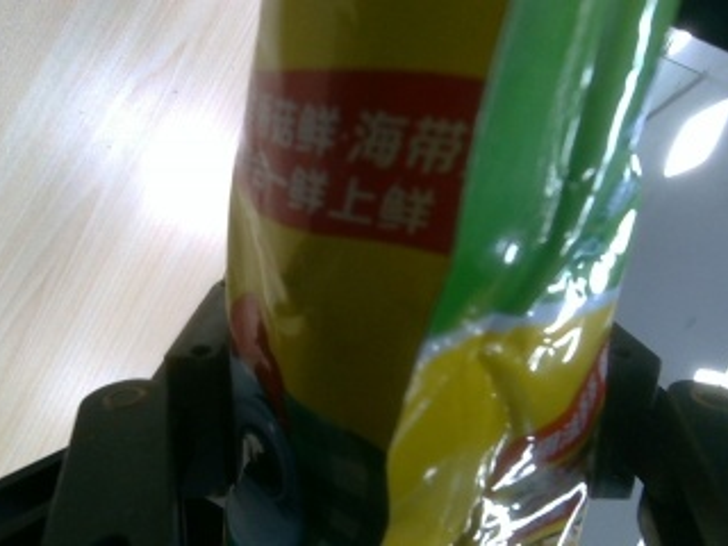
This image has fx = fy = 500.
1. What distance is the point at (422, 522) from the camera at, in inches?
2.5
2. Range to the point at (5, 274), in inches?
8.7
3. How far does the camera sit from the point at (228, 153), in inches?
15.2
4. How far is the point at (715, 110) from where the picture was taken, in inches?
112.9
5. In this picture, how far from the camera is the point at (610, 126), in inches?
2.2
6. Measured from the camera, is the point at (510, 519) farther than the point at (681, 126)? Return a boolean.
false
